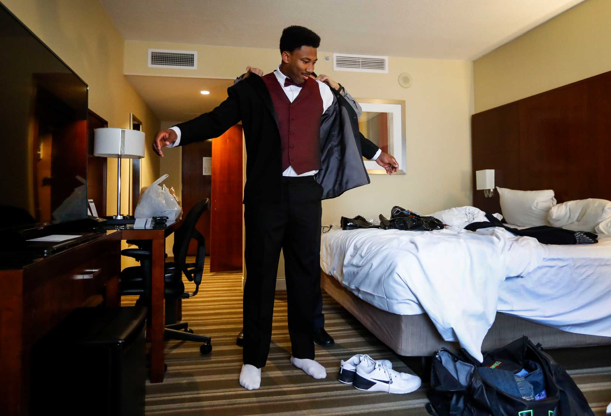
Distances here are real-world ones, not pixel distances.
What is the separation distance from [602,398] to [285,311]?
211cm

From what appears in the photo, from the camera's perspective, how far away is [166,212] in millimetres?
2336

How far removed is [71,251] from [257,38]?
328 centimetres

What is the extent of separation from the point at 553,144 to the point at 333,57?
2.34m

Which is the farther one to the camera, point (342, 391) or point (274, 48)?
point (274, 48)

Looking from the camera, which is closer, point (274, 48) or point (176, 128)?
point (176, 128)

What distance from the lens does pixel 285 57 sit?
189cm

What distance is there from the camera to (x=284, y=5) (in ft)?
11.0

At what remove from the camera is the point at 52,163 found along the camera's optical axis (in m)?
1.59

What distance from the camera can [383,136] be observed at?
4465 mm

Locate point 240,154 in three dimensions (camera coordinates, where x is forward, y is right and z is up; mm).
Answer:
(5285, -871, 714)

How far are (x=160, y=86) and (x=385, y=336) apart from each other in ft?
12.3

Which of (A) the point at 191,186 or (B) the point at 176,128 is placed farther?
(A) the point at 191,186

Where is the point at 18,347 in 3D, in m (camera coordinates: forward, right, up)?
(0.94, -0.68, -0.33)

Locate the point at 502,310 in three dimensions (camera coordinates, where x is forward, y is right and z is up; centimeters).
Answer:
(185, 92, -48)

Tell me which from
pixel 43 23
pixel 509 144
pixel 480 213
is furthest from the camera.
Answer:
pixel 509 144

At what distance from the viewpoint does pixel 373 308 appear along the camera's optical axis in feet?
6.90

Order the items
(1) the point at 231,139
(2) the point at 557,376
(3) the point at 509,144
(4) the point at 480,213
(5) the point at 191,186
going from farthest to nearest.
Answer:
(5) the point at 191,186 → (1) the point at 231,139 → (3) the point at 509,144 → (4) the point at 480,213 → (2) the point at 557,376

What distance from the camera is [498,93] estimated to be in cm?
431

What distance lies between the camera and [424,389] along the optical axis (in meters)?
1.83

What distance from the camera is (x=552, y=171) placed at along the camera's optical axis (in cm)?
358

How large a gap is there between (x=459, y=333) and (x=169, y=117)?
5.80 meters

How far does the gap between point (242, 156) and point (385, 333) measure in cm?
355
